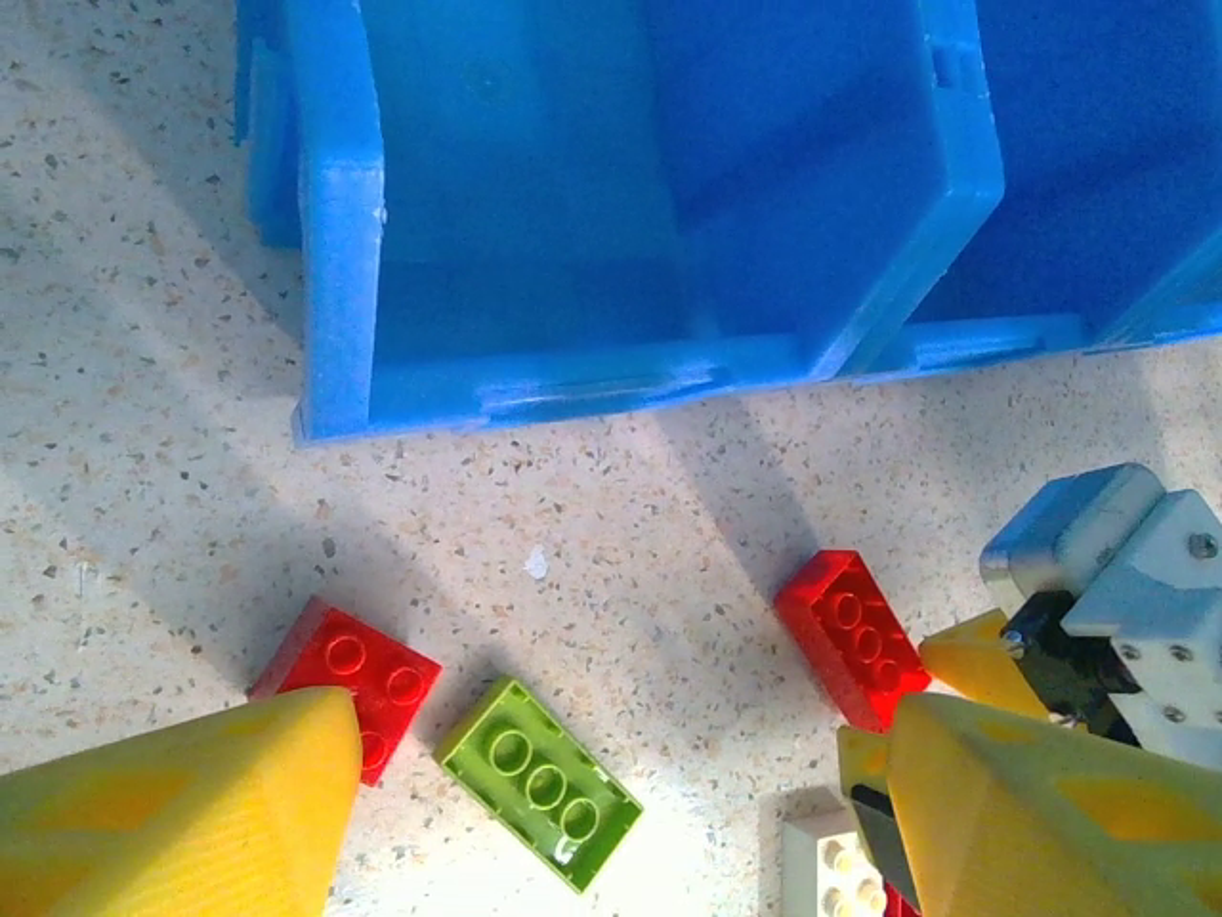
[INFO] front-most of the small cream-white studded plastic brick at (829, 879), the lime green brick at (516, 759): lime green brick
